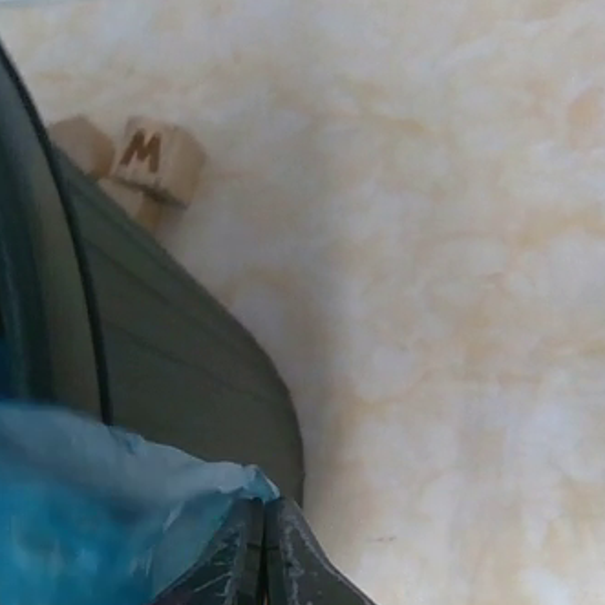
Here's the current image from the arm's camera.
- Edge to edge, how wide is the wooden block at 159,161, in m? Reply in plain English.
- The estimated width of the wooden block at 159,161 is 0.038 metres.
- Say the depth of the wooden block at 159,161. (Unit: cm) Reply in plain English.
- Along the camera's viewing axis, the wooden block at 159,161 is 35.6 centimetres out.
